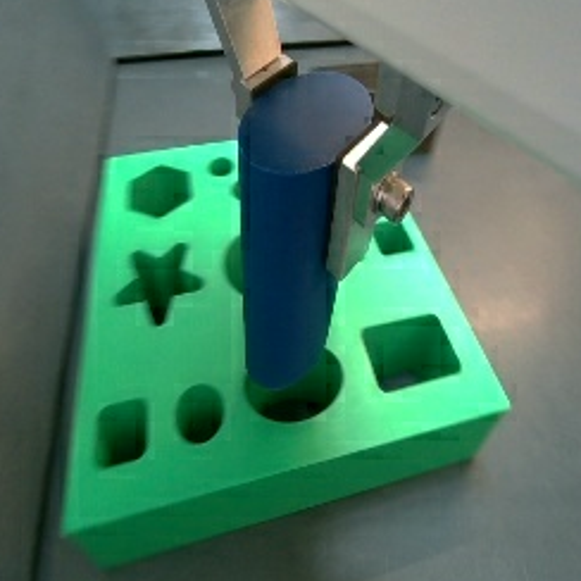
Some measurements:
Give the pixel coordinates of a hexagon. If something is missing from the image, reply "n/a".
151,191
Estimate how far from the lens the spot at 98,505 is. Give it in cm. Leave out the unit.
17.0
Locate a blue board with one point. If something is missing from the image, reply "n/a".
n/a
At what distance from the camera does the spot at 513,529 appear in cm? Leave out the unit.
22.3
